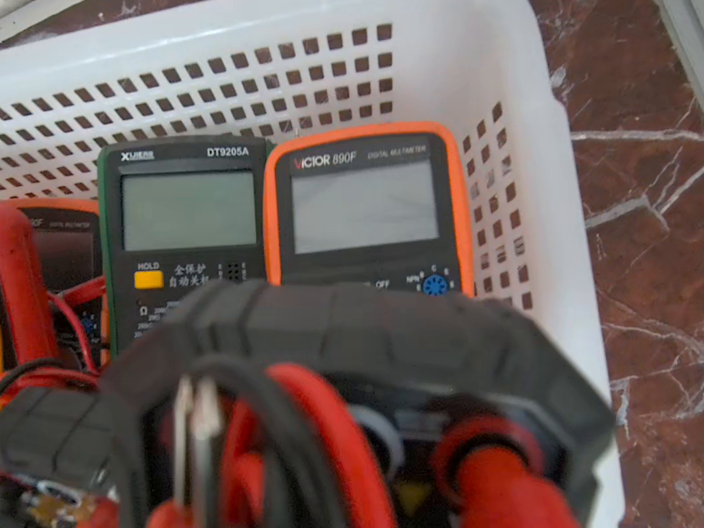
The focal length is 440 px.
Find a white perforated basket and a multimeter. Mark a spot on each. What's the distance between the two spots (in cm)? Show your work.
White perforated basket: at (410, 39), depth: about 18.9 cm
Multimeter: at (366, 206), depth: about 17.5 cm
Difference across the image: about 7.3 cm
Depth difference = 18.9 - 17.5 = 1.4 cm
Straight-line distance = sqrt(difference across the image^2 + depth difference^2) = sqrt(7.3^2 + 1.4^2) = 7.4 cm
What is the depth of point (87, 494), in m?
0.122
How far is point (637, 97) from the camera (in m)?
0.259
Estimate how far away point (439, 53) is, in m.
0.191
